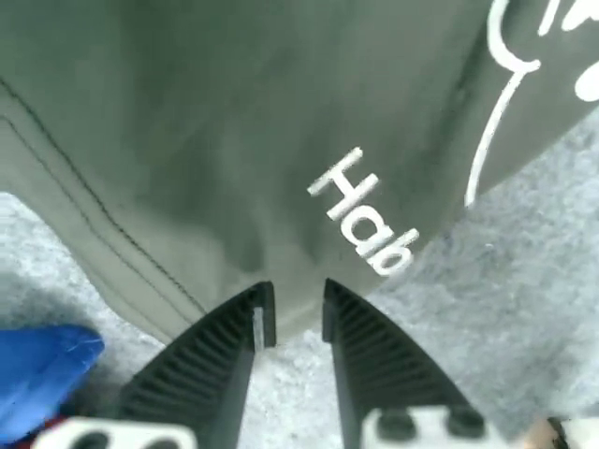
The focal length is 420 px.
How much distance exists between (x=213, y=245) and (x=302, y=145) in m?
0.050

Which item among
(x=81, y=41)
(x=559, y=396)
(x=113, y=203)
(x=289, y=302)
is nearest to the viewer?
(x=81, y=41)

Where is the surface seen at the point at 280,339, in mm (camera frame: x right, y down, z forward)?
(-8, 49, 181)

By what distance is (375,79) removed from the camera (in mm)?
132

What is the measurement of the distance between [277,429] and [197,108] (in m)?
0.161

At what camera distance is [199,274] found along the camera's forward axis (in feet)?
0.531

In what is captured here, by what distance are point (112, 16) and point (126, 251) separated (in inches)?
3.04

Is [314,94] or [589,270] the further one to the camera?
[589,270]

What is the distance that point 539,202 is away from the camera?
0.162 m

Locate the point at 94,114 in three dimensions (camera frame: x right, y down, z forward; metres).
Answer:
(-0.062, -0.033, 0.130)

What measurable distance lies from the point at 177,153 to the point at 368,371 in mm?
90

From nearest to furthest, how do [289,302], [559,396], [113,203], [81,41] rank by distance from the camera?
1. [81,41]
2. [113,203]
3. [289,302]
4. [559,396]

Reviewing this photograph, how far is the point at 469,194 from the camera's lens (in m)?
0.156

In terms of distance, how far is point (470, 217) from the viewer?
162 millimetres

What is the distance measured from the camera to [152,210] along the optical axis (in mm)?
147

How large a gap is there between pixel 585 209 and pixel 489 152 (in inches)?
2.10

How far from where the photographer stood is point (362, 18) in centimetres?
12.3

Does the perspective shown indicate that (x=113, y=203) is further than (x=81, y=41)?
Yes

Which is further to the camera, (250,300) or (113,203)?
(113,203)

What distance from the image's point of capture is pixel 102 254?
0.153 meters

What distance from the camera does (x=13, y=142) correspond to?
130mm

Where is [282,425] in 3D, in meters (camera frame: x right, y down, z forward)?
(-0.008, 0.099, 0.210)

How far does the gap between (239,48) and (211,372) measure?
9.0cm
